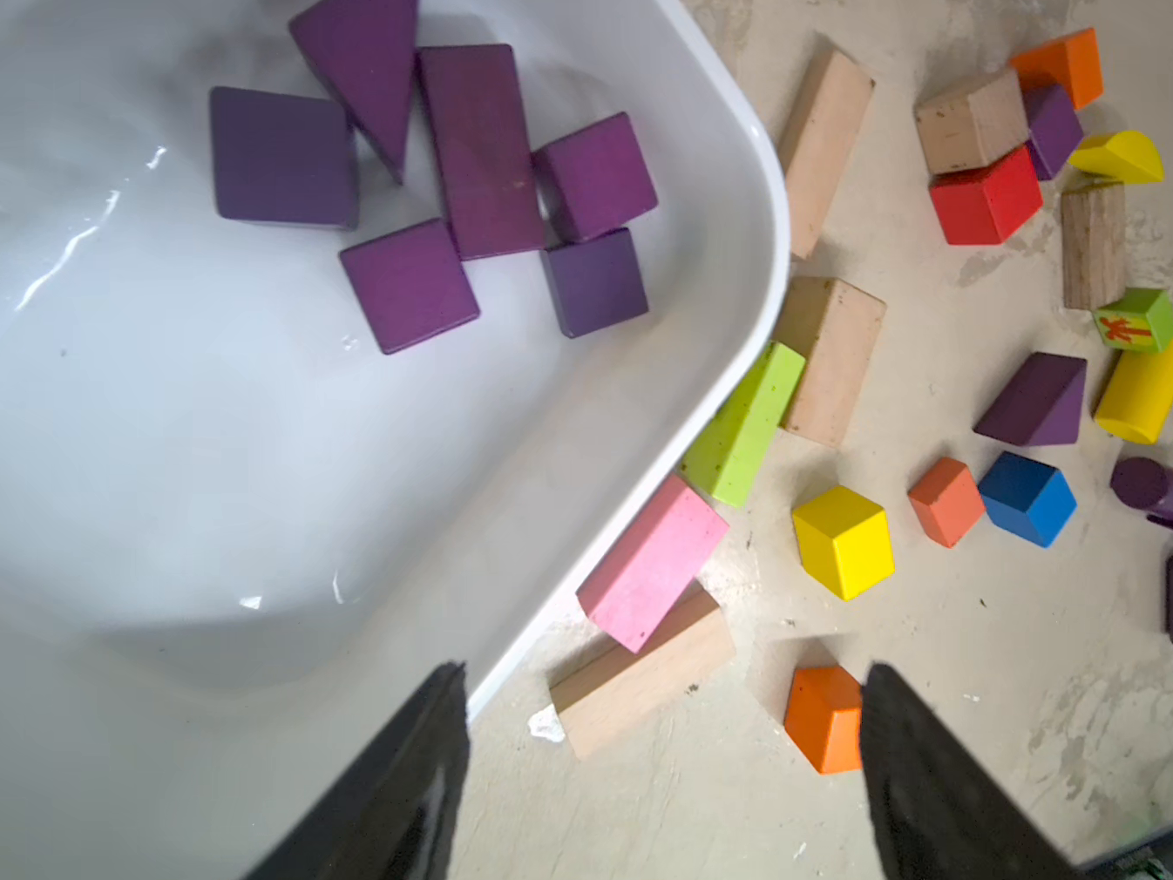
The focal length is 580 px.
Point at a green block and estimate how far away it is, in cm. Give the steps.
Pixel: (726, 455)
Edge pixels: (708, 494), (775, 342)
Size in pixels = √((775 - 708)² + (494 - 342)²) = 166 px
True size ≈ 5.9 cm
Distance = focal length · true size / size in pixels = 580 · 5.9 / 166 = 20.6 cm
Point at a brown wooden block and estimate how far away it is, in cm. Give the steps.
Pixel: (830, 317)
Edge pixels: (793, 432), (843, 280)
Size in pixels = √((843 - 793)² + (432 - 280)²) = 160 px
True size ≈ 5.8 cm
Distance = focal length · true size / size in pixels = 580 · 5.8 / 160 = 21.0 cm
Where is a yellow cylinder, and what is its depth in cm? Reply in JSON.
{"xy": [1144, 382], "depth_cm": 32.4}
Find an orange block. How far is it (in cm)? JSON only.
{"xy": [825, 702], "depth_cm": 26.2}
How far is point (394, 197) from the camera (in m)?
0.184
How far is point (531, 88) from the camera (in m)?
0.196
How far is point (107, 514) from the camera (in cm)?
16.8
